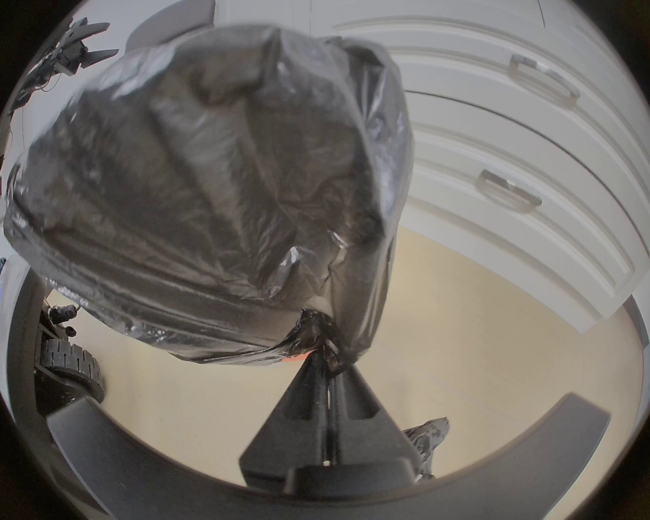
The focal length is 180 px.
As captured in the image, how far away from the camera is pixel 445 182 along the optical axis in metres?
0.249

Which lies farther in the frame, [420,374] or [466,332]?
[466,332]

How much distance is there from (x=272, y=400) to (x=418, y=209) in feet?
1.277

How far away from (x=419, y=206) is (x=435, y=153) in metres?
0.103

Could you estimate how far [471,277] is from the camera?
26.8 cm

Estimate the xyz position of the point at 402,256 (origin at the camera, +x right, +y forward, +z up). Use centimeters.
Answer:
(14.6, 31.0, 0.7)

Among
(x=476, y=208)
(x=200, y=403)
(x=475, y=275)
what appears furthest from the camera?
(x=475, y=275)

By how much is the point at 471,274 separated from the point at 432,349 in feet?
0.598

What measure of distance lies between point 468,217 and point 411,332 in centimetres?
22.4

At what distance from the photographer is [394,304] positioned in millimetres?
245

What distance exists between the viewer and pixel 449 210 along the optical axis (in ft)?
0.886

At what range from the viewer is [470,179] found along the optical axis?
216mm

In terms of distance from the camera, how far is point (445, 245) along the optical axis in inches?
12.53

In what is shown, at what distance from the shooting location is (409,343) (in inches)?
8.05

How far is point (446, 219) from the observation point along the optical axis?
28.6 cm

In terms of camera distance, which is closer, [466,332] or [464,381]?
[464,381]

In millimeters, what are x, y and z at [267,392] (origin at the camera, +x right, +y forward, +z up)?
(-66, 169, -153)

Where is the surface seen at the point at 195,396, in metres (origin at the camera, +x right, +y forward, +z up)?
(-0.162, 0.154, -0.171)

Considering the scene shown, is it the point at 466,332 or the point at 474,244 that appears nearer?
the point at 466,332

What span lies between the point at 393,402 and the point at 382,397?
15mm

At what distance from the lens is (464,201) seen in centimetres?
24.2

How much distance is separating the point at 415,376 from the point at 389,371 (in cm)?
3.3

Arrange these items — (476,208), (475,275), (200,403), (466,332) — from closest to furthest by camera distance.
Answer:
(200,403), (466,332), (476,208), (475,275)
